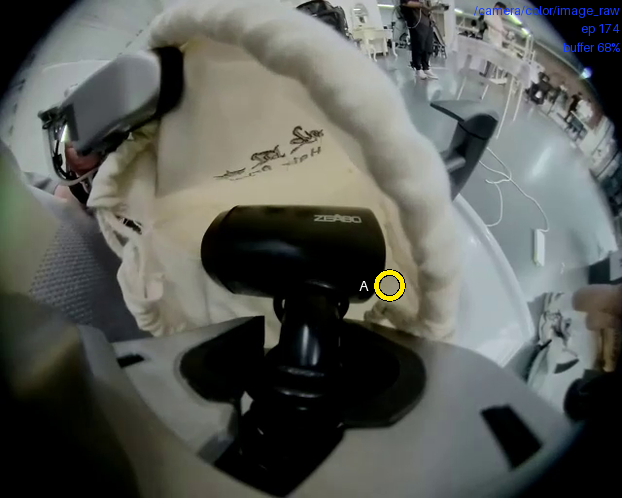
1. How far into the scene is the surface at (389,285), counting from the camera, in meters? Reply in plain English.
It's 0.293 metres away.
